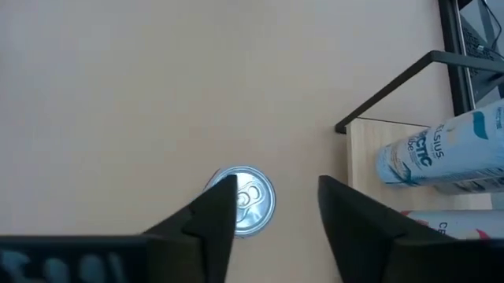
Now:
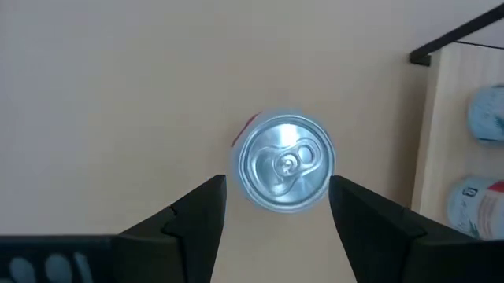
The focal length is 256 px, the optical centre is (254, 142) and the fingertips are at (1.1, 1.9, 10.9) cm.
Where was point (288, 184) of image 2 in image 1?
[243, 214]
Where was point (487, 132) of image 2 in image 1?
[387, 177]
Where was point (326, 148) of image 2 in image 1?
[267, 188]
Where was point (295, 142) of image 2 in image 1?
[246, 184]
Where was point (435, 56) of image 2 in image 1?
[348, 127]
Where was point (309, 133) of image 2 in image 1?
[255, 178]
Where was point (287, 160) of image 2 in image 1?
[241, 197]
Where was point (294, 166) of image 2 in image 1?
[246, 201]
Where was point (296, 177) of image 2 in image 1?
[248, 208]
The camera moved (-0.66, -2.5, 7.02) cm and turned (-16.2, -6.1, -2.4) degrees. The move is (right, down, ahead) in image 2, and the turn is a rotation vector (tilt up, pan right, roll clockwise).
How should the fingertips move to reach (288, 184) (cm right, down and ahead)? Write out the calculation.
Same point in image 1: (243, 214)
Lens distortion: small
Corrected for the turn = (243, 214) rotated by (16.2, 6.1, 2.4) degrees = (269, 140)
Shift in y = 140 - 184 = -44 px
Pixels from centre = 140 - 142 = -2 px
Depth = (focal length * move down - pixels from centre * move ahead) / shift = (256 * (-2.5) - (-2) * 7.02) / (-44) = (-640 - (-14.04)) / (-44) = -625.96 / (-44) = 14.2 cm
Right of the camera = (x - centre x) * depth / focal length = (288 - 254) * 14.2 / 256 = 1.9 cm
Down from the camera = (y - centre y) * depth / focal length = (184 - 142) * 14.2 / 256 = 2.3 cm
Offset = (right, down, depth) - fingertips = (1.9, 2.3, 14.2) - (1.1, 1.9, 10.9) = (0.8, 0.4, 3.3) cm
Between the fingers? no
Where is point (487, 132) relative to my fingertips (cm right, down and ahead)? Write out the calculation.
Same point in image 1: (387, 177)
Lens distortion: small
Corrected for the turn = (387, 177) rotated by (16.2, 6.1, 2.4) degrees = (423, 111)
Shift in x = 423 - 487 = -64 px
Pixels from centre = 423 - 254 = 169 px
Depth = (focal length * move right - pixels from centre * move ahead) / shift = (256 * (-0.66) - 169 * 7.02) / (-64) = (-168.96 - 1186.38) / (-64) = -1355.34 / (-64) = 21.2 cm
Right of the camera ≈ 19.5 cm
Down from the camera ≈ -0.9 cm
Offset = (right, down, depth) - fingertips = (19.5, -0.9, 21.2) - (1.1, 1.9, 10.9) = (18.4, -2.8, 10.3) cm
Between the fingers? no
